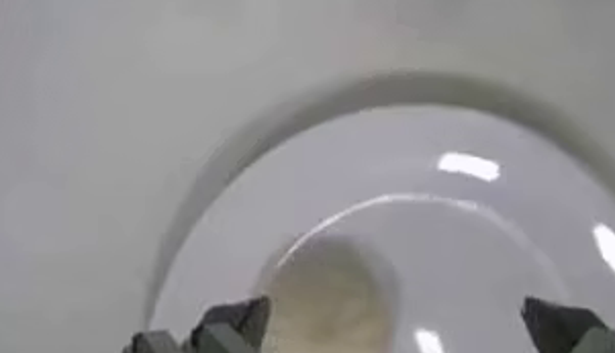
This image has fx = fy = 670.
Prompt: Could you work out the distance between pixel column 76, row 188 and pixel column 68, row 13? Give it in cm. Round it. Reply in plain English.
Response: From pixel column 76, row 188 to pixel column 68, row 13 it is 11 cm.

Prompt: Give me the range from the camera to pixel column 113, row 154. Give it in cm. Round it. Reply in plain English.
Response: The depth of pixel column 113, row 154 is 41 cm.

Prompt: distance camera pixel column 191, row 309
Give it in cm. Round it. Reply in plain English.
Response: The distance from the camera to pixel column 191, row 309 is 39 cm.

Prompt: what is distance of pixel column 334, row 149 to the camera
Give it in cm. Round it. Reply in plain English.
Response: Relative to the camera, pixel column 334, row 149 sits at a depth of 39 cm.

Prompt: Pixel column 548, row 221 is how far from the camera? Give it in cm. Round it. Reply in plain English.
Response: The camera sees pixel column 548, row 221 at a depth of 39 cm.

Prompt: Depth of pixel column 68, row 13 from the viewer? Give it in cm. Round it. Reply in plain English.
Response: The distance between the camera and pixel column 68, row 13 comes out to 41 cm.

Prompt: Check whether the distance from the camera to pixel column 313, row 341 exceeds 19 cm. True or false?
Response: true

